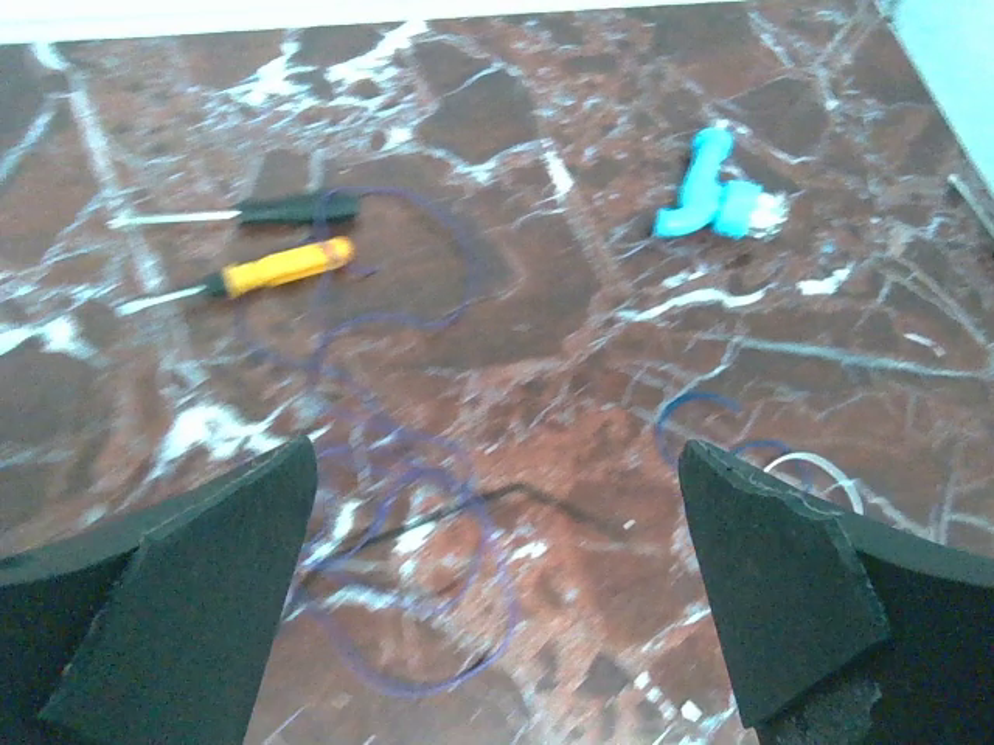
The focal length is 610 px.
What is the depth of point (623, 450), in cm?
37.3
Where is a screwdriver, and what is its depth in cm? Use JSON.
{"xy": [308, 259], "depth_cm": 36.8}
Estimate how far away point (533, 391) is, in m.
0.377
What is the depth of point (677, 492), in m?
0.369
